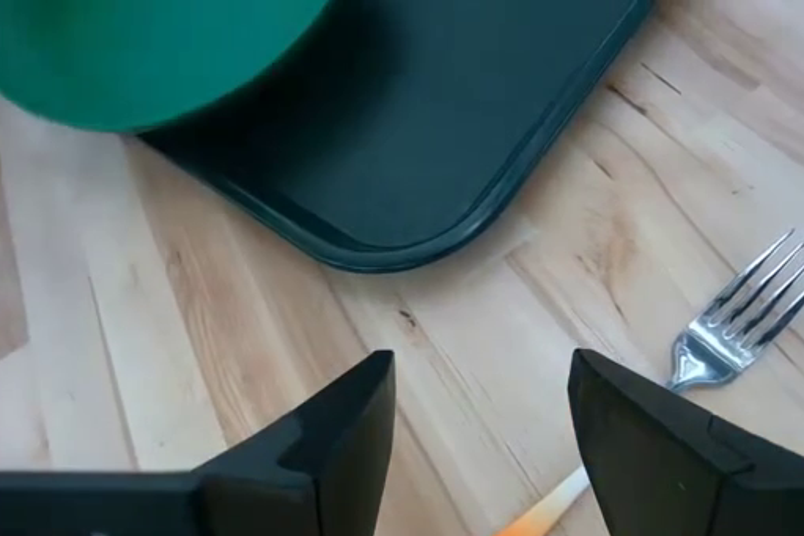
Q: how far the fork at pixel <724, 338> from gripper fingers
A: 15.1 centimeters.
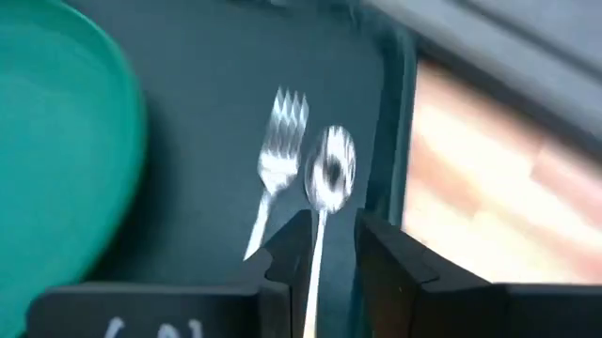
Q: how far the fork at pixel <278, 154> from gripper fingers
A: 13.1 centimeters.
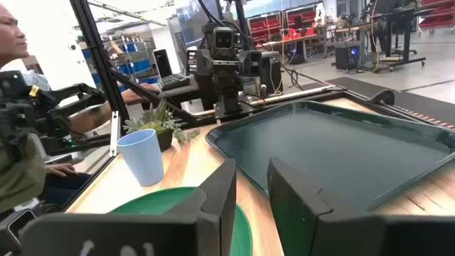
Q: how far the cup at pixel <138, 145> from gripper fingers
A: 37.5 centimeters.
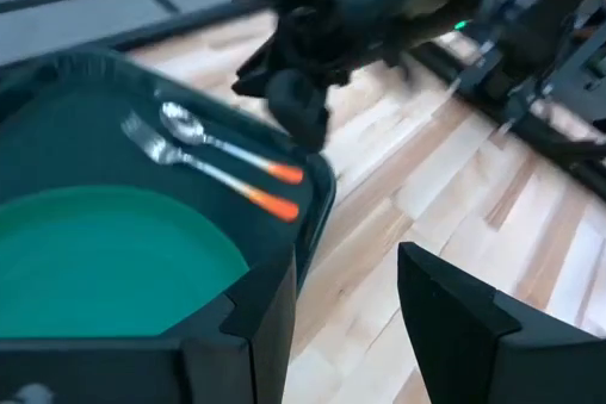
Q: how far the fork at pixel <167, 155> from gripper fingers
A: 34.6 centimeters.
